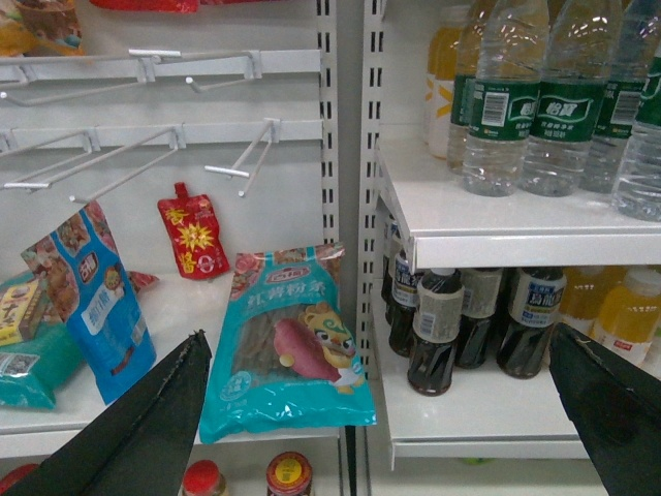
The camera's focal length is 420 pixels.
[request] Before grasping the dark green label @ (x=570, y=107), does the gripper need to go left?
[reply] Nope.
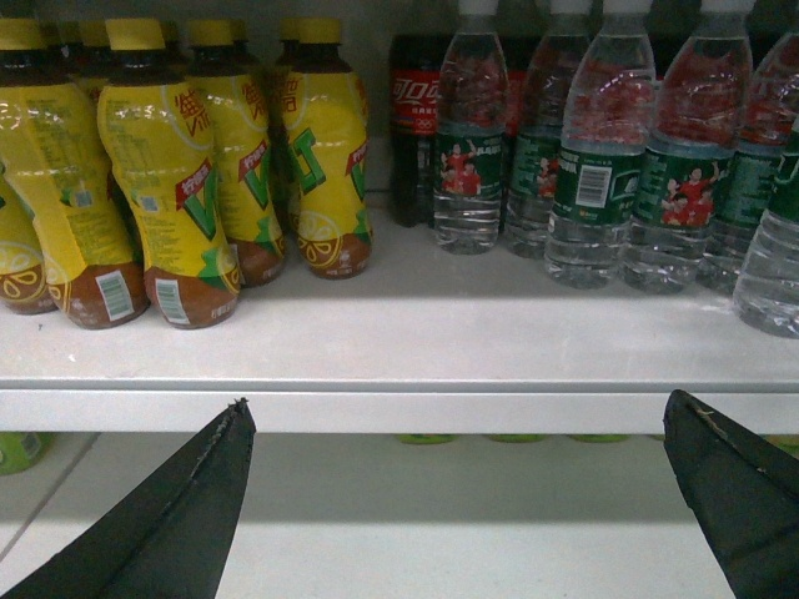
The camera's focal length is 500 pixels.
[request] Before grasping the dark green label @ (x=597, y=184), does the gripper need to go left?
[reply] Nope.
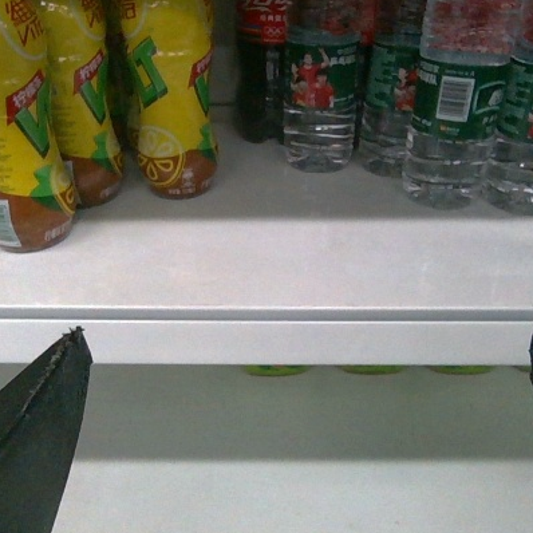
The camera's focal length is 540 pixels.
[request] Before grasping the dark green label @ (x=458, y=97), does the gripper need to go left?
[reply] Nope.
